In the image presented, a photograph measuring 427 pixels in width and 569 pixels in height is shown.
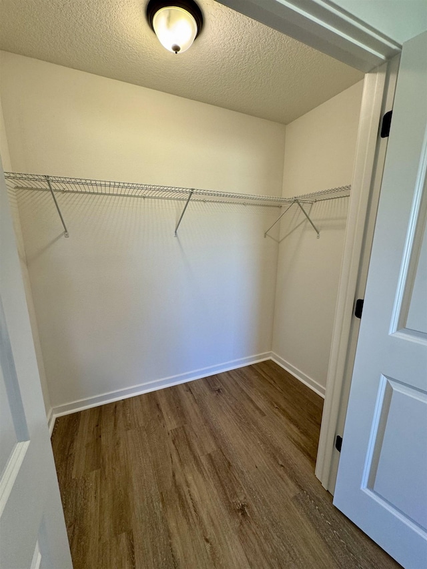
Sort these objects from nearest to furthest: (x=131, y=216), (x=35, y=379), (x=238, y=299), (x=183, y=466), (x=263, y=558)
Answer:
(x=35, y=379), (x=263, y=558), (x=183, y=466), (x=131, y=216), (x=238, y=299)

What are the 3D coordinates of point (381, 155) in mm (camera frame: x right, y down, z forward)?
(693, -532, 942)

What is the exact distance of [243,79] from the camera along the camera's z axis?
158 centimetres

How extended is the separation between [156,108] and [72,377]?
2221 mm

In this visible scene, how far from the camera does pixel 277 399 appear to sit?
205 cm

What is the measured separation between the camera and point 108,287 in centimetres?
184

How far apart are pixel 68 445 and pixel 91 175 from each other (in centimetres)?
191

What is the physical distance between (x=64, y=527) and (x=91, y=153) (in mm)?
1971

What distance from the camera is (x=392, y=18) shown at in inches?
30.5

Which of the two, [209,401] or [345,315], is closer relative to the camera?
[345,315]

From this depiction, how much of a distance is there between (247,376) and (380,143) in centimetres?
213

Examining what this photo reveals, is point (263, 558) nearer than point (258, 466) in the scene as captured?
Yes

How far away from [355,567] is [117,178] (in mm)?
2579

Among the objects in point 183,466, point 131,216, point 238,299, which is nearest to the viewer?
point 183,466

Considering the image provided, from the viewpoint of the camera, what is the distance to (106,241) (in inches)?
70.0

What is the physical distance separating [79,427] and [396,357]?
6.91 feet

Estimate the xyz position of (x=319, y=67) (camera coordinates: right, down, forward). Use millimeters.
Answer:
(674, -1378, 1452)

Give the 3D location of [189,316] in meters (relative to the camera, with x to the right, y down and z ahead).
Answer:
(-0.23, 0.31, 2.19)

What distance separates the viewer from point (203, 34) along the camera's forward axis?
4.06 feet

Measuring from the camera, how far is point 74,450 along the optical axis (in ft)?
5.10

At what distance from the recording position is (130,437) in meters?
1.66

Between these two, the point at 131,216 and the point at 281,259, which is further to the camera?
the point at 281,259

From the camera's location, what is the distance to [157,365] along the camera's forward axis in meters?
2.14
